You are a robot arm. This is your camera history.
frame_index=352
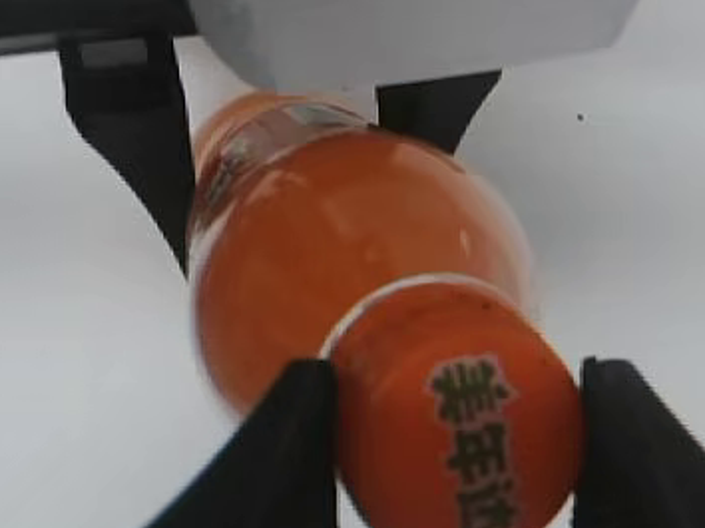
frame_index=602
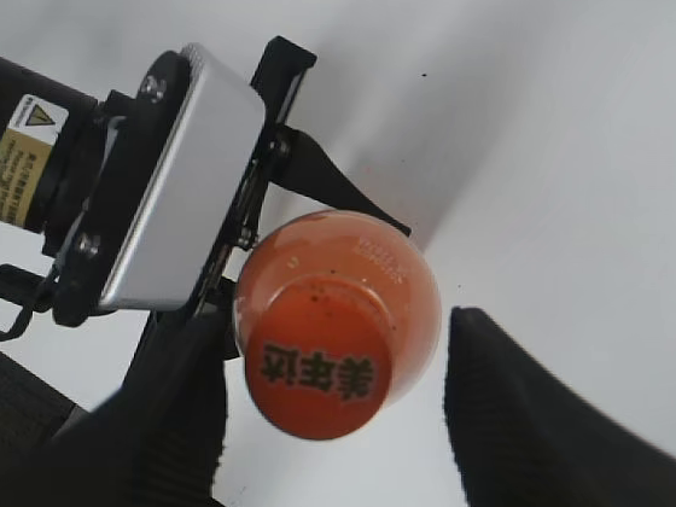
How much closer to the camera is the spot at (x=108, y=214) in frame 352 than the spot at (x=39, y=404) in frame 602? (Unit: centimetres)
89.3 cm
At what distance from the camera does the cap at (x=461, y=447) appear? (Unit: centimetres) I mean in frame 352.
about 10.8 cm
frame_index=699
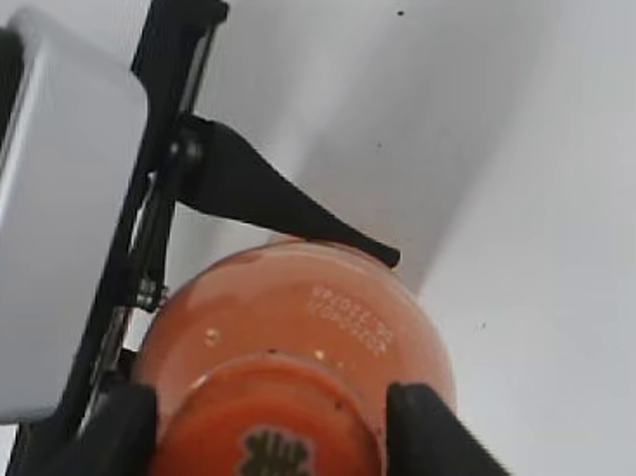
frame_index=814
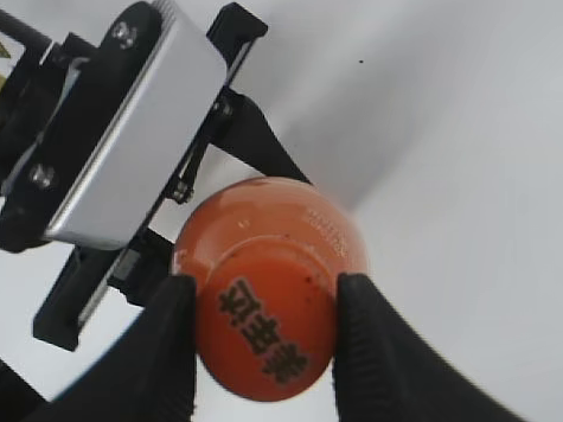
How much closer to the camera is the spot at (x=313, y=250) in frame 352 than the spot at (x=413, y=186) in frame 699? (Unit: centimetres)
18.9 cm
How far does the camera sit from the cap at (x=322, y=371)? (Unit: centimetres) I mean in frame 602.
about 11.6 cm
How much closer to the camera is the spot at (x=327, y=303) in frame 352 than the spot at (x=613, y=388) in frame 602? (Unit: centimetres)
20.7 cm
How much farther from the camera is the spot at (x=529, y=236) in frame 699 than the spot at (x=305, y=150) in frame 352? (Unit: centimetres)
16.5 cm
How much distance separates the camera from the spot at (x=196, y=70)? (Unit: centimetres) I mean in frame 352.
about 32.7 cm
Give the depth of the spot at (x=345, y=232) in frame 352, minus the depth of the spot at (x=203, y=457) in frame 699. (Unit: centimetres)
4.5 cm
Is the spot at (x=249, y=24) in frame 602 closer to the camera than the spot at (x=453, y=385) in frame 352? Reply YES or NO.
NO
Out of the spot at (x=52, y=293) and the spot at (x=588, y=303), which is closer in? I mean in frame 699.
the spot at (x=52, y=293)
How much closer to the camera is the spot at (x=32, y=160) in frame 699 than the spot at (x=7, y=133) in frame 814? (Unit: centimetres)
6.2 cm
